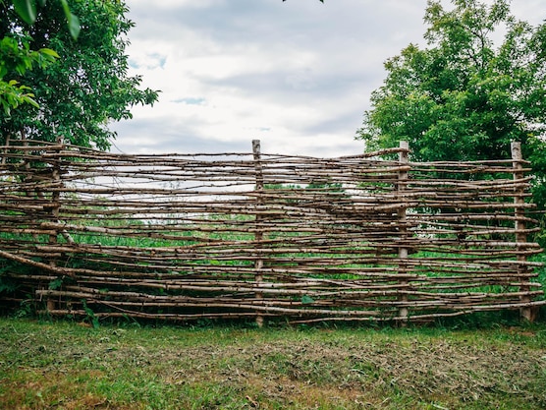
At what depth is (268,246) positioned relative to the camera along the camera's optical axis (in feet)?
13.5

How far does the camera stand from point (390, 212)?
4264mm

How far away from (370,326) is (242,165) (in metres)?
2.11

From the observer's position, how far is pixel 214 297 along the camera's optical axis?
4.09 meters

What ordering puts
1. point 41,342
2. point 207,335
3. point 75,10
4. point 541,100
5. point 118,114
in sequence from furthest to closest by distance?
point 541,100 → point 118,114 → point 75,10 → point 207,335 → point 41,342

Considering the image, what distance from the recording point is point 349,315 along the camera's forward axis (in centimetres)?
405

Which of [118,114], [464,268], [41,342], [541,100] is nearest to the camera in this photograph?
[41,342]

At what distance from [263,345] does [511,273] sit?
2.85m

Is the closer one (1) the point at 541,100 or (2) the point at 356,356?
(2) the point at 356,356

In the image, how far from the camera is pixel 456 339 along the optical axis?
3.59 meters

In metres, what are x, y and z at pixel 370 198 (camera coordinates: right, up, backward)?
(1.02, 0.07, -4.21)

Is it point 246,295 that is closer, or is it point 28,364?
point 28,364

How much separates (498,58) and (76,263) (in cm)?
1374

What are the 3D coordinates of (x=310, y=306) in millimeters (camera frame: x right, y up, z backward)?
(382, -1023, -4070)

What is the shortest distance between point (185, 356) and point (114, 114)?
629cm

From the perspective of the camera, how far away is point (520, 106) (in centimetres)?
1162

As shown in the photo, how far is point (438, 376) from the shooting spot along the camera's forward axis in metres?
2.61

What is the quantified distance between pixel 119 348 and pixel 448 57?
48.6 ft

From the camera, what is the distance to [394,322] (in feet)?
13.6

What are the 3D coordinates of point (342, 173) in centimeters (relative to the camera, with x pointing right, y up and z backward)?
(73, 33, -425)

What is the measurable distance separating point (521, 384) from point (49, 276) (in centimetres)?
419

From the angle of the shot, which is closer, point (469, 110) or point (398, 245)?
point (398, 245)

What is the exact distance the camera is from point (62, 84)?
23.4ft
